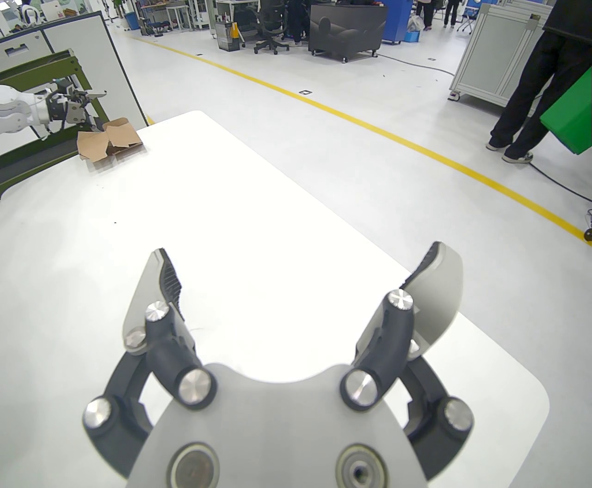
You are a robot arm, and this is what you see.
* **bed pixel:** bed not visible
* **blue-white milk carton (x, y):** not in view
